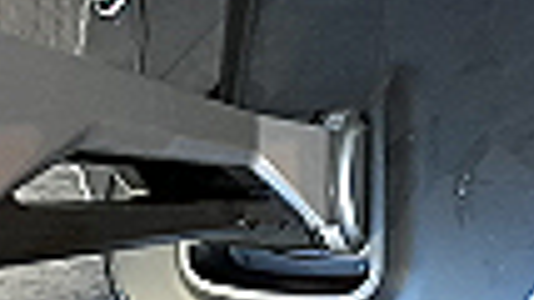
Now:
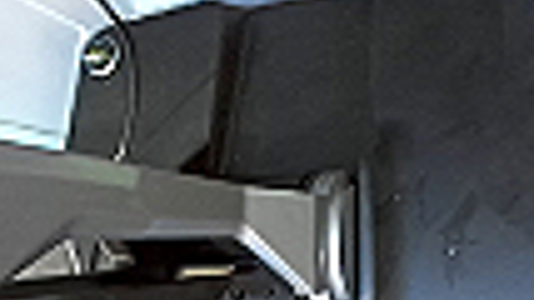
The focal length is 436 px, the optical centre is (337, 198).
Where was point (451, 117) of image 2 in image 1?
[467, 54]
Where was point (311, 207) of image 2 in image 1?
[323, 141]
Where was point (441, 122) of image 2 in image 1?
[456, 59]
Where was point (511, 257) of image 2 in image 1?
[522, 196]
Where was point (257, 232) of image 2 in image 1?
[271, 162]
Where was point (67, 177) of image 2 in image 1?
[79, 82]
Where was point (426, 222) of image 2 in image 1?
[438, 162]
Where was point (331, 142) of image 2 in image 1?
[343, 82]
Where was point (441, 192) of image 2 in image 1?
[454, 131]
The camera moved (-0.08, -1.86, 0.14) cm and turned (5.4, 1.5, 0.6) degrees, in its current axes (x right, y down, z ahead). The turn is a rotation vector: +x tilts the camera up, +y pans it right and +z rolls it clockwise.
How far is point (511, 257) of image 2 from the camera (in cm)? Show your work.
In image 1: (522, 196)
Lens distortion: small
With the camera's turn undone = (522, 196) rotated by (-5.4, -1.5, -0.6) degrees = (510, 235)
Disparity in y = 235 − 257 = -22 px
Pixels from centre = 235 − 198 = 37 px
Depth = (focal length × move down − pixels from centre × move ahead) / disparity = (436 × (-1.86) − 37 × 0.14) / (-22) = (-810.96 − 5.18) / (-22) = -816.14 / (-22) = 37.1 cm
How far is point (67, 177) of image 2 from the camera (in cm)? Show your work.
In image 1: (79, 82)
Lens distortion: small
With the camera's turn undone = (79, 82) rotated by (-5.4, -1.5, -0.6) degrees = (68, 126)
Disparity in y = 126 − 177 = -51 px
Pixels from centre = 126 − 198 = -72 px
Depth = (focal length × move down − pixels from centre × move ahead) / disparity = (436 × (-1.86) − (-72) × 0.14) / (-51) = (-810.96 − (-10.08)) / (-51) = -800.88 / (-51) = 15.7 cm
